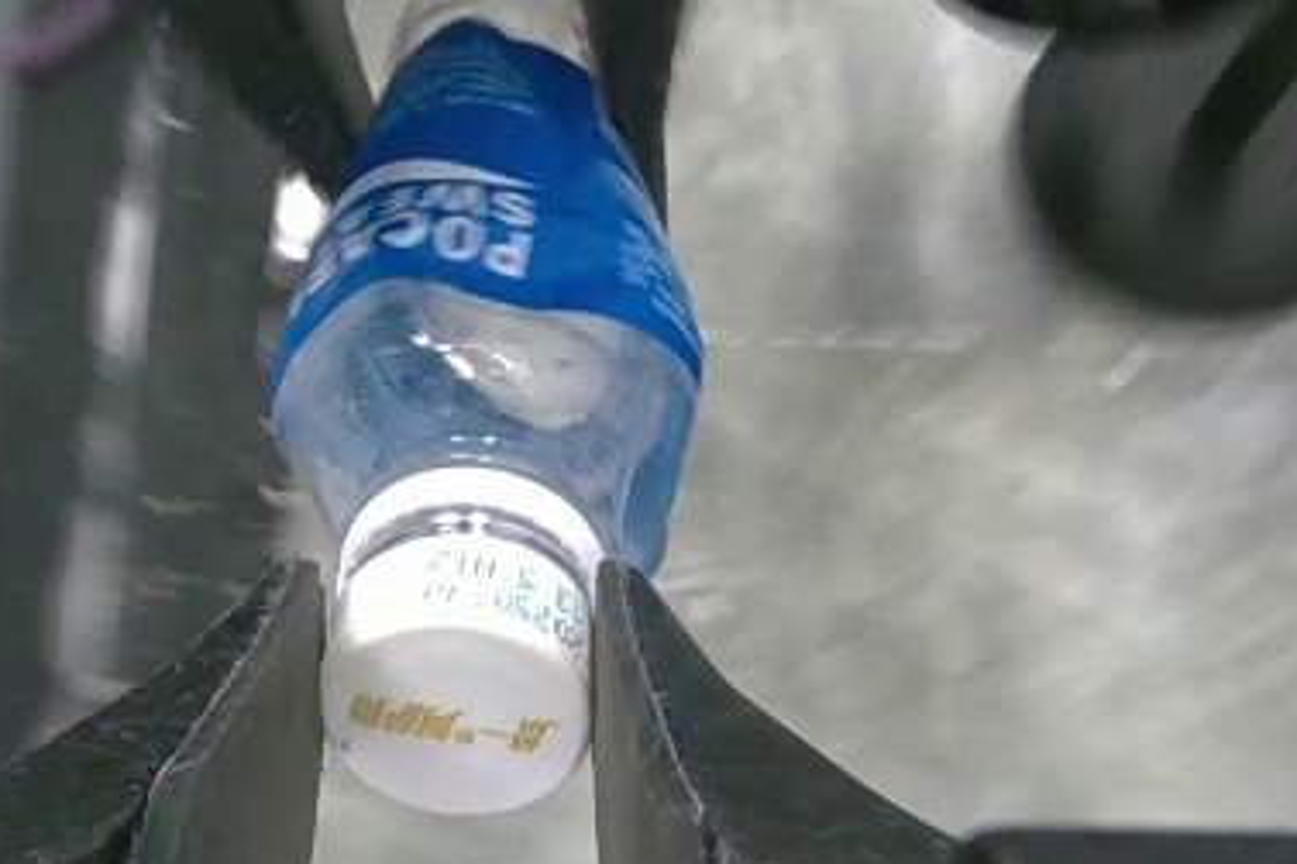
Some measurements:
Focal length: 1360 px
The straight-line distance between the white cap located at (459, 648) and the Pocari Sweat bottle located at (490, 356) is 0.04 m.
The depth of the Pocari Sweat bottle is 0.16 m.
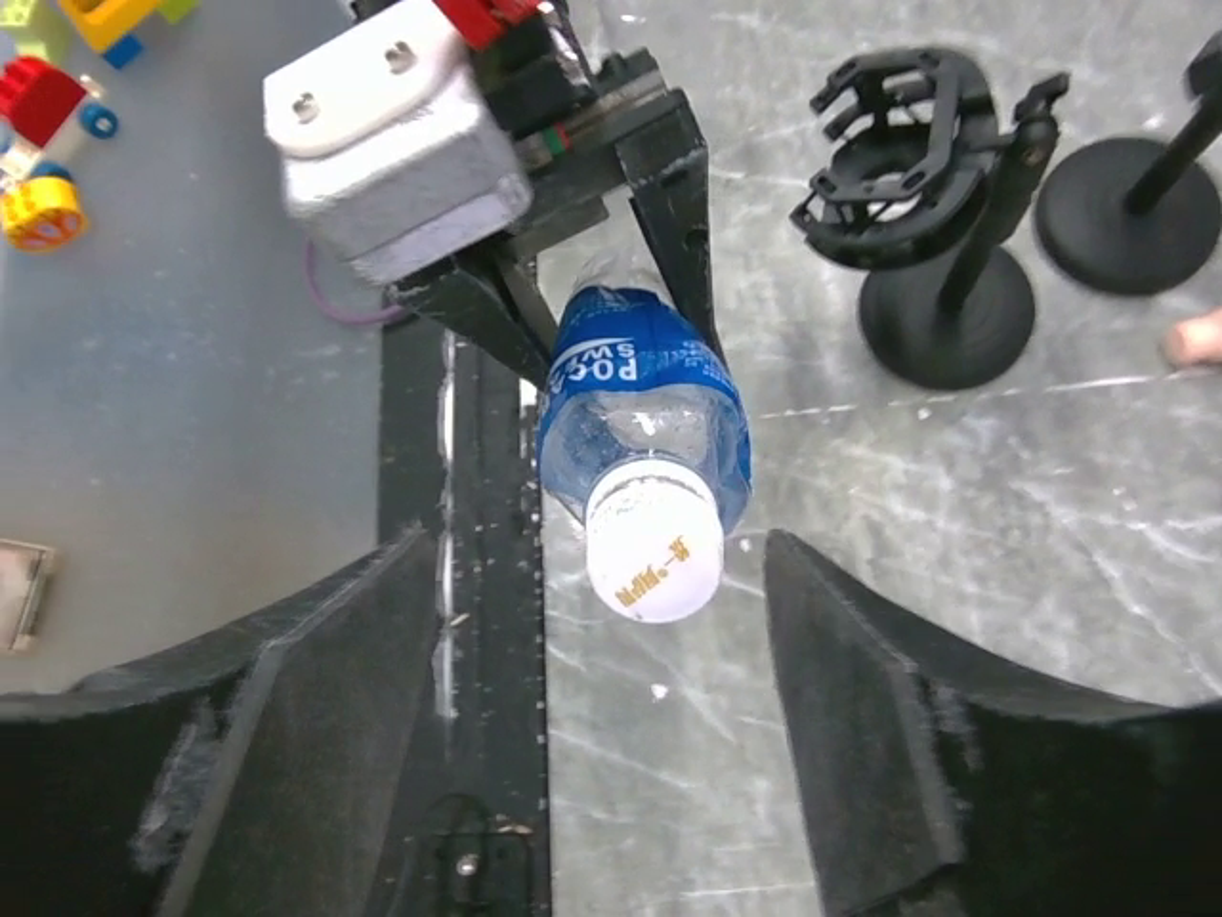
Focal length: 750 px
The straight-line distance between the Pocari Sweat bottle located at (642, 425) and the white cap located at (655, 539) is 0.04 m.
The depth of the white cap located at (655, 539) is 0.16 m.
